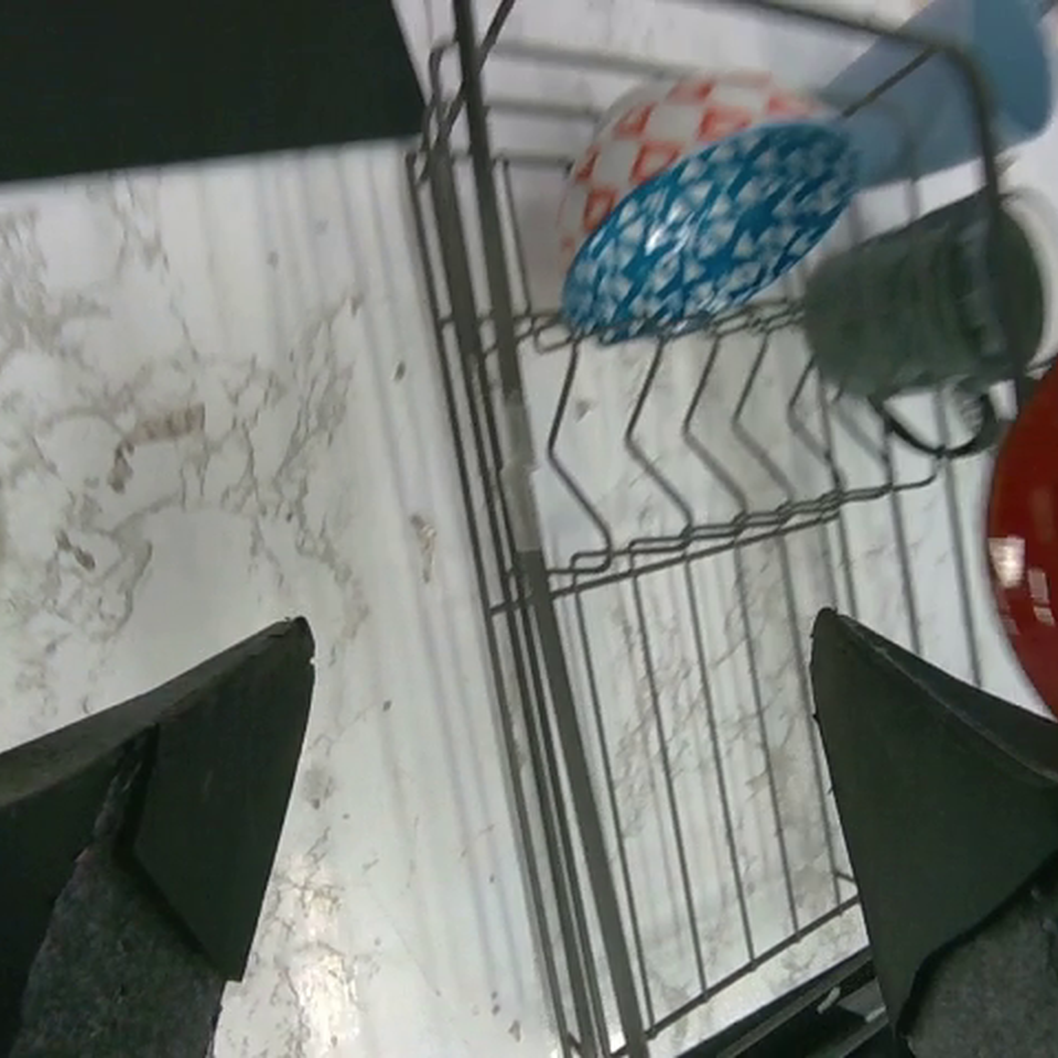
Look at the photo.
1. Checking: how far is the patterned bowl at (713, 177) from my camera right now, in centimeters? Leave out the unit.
26.4
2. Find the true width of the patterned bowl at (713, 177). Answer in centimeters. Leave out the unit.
10.3
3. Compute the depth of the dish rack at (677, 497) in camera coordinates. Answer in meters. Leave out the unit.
0.405
